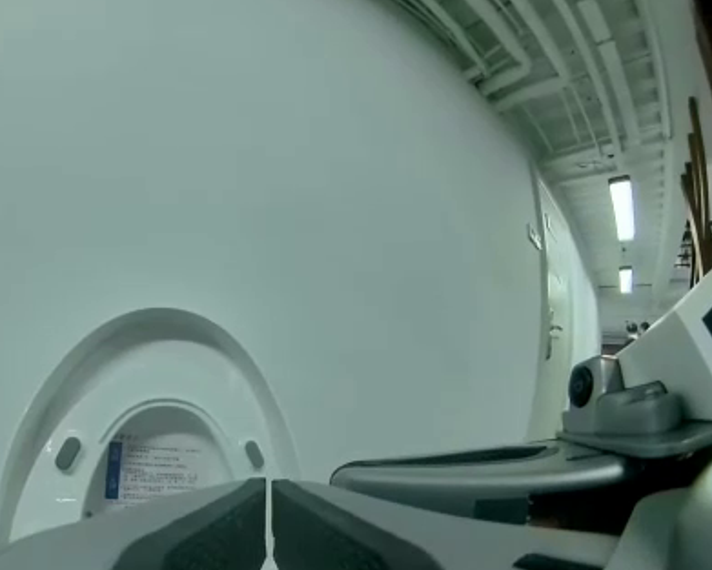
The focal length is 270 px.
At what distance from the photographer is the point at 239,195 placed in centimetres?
44.7

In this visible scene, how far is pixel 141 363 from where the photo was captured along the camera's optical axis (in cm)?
27.5

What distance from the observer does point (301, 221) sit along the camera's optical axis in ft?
1.720

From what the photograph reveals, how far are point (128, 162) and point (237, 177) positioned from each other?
0.602 feet

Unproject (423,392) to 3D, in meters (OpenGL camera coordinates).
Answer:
(0.181, -0.264, -0.689)

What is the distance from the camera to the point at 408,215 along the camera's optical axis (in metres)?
0.777

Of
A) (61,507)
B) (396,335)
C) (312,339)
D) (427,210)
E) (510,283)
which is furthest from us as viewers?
(510,283)

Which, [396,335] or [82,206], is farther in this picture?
[396,335]

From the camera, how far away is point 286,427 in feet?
1.216

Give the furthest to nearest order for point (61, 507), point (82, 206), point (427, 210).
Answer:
point (427, 210) > point (82, 206) > point (61, 507)

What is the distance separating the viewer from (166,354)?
30.4cm

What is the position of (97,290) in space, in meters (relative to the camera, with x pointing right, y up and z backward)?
(-0.332, 0.010, -0.262)

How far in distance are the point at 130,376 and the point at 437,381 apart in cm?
72.0

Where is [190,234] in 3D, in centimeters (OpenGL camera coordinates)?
(-24.4, 8.8, -37.3)

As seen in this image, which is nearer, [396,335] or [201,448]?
[201,448]

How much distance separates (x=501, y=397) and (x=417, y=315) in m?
0.675

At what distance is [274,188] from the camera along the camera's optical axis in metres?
0.499

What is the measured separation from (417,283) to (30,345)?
0.786 meters

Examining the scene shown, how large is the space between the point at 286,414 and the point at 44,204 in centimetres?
50.3

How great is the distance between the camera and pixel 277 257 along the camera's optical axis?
1.545 ft

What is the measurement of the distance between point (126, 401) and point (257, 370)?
0.193 metres

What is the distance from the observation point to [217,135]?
1.458 ft
